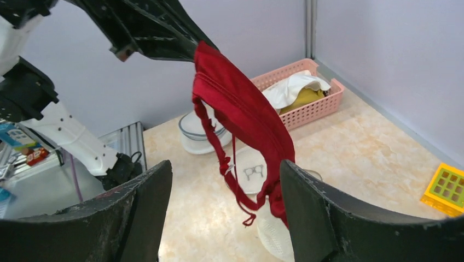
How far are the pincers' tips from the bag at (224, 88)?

57 millimeters.

